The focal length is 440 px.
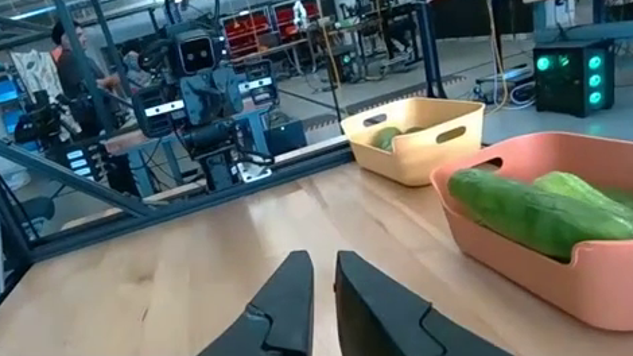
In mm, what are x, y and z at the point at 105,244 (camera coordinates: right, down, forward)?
(-349, 110, 692)

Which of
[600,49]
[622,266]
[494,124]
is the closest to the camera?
[622,266]

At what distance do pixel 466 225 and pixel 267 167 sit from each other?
1.524ft

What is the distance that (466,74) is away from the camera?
4.424 meters

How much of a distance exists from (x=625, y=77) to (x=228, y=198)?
4106 mm

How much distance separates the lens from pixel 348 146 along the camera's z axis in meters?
0.835

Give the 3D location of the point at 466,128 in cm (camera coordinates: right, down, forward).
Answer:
(19.7, -6.4, 60.3)

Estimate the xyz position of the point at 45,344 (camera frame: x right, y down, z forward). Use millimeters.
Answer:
(-294, 180, 441)

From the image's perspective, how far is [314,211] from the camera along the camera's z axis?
61.8 cm

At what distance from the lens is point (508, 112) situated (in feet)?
12.417

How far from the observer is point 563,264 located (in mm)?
309

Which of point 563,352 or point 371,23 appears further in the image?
point 371,23

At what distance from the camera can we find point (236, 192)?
29.81 inches

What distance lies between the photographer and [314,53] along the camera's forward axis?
15.062 ft

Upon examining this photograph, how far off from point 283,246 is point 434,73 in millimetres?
3997

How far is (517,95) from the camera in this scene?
12.519 feet

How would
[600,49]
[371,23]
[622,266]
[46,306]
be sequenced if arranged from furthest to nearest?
[371,23], [600,49], [46,306], [622,266]

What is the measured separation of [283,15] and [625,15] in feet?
9.079

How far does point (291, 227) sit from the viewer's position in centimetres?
58.2

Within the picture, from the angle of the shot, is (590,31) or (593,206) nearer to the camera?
(593,206)

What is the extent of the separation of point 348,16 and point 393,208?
4.368 meters

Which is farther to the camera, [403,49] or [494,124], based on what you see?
[403,49]

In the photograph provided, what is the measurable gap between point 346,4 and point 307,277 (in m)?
4.819
